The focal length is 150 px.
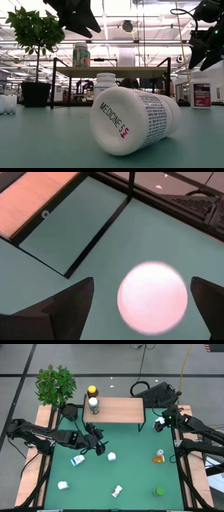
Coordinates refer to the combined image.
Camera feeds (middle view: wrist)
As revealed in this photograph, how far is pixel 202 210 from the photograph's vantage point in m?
0.273

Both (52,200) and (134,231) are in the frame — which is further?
(134,231)

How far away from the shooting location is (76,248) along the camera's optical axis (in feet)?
0.917

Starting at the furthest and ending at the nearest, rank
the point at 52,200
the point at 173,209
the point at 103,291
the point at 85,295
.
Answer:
1. the point at 173,209
2. the point at 103,291
3. the point at 52,200
4. the point at 85,295

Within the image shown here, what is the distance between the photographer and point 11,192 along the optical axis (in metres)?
0.140

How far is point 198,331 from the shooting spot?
0.692 feet

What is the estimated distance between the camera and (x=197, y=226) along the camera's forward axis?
0.271 meters

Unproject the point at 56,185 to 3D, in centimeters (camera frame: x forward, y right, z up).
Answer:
(14.0, -4.9, 6.3)

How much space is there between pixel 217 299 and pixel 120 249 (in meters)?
0.205

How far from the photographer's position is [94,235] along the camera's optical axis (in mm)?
286

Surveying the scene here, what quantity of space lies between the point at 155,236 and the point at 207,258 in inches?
3.99

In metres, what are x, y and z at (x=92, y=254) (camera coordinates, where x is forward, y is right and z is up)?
(0.272, -0.033, 0.002)

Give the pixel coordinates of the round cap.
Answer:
(152, 298)

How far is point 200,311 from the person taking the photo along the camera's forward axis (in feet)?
0.294

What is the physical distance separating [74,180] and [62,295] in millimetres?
112

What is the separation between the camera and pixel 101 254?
27.0 centimetres

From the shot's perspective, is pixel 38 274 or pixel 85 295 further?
pixel 38 274

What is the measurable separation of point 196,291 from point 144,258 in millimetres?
168
